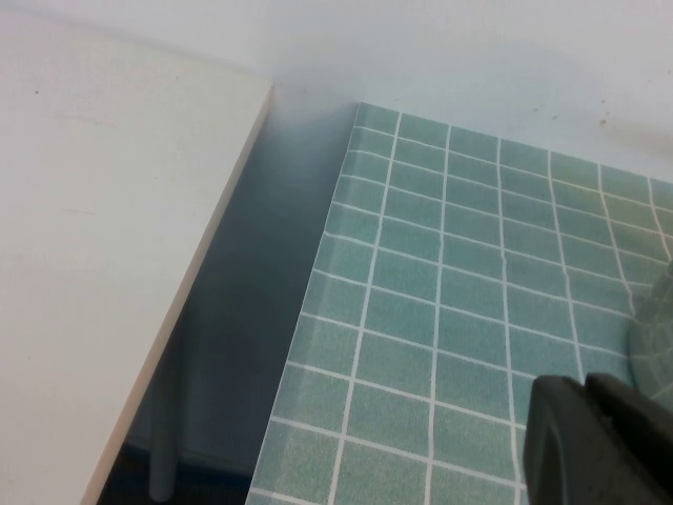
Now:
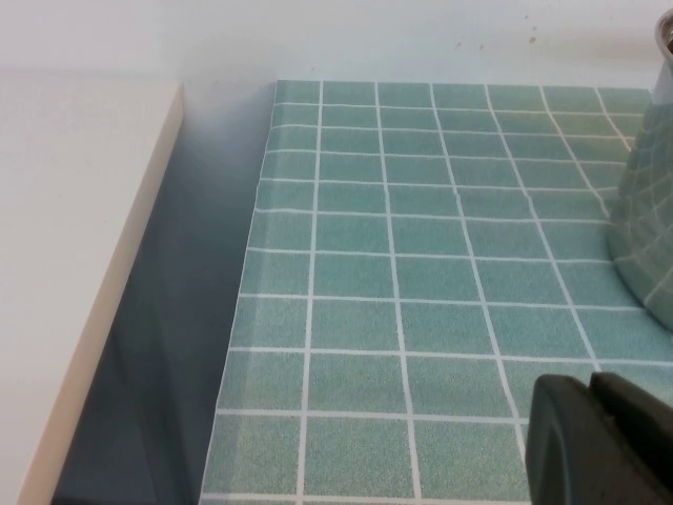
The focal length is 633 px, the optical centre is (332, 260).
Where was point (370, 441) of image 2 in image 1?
[394, 474]
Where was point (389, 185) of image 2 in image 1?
[445, 235]
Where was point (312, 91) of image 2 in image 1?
[391, 120]
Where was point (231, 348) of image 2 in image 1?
[289, 362]
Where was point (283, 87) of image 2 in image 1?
[365, 111]
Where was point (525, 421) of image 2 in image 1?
[524, 487]
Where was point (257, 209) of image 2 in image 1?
[326, 232]
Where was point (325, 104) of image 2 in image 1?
[400, 137]
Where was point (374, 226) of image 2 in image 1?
[426, 273]
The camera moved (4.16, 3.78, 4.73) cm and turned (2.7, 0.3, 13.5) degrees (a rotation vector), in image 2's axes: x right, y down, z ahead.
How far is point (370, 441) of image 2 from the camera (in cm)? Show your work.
Match in image 1: (394, 474)
Lens distortion: small
With the camera's turn undone = (394, 474) rotated by (-2.7, -0.3, -13.5) degrees = (444, 487)
Parallax in x = 444 − 370 = 74 px
Pixels from centre = 444 − 332 = 112 px
Depth = (focal length × move right − pixels from centre × move ahead) / parallax = (633 × 4.16 − 112 × 4.73) / 74 = (2633.28 − 529.76) / 74 = 2103.52 / 74 = 28.4 cm
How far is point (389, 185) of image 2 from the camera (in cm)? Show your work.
Match in image 1: (445, 235)
Lens distortion: small
With the camera's turn undone = (445, 235) rotated by (-2.7, -0.3, -13.5) degrees = (436, 239)
Parallax in y = 239 − 185 = 54 px
Pixels from centre = 239 − 260 = -21 px
Depth = (focal length × move down − pixels from centre × move ahead) / parallax = (633 × 3.78 − (-21) × 4.73) / 54 = (2392.74 − (-99.33)) / 54 = 2492.07 / 54 = 46.1 cm
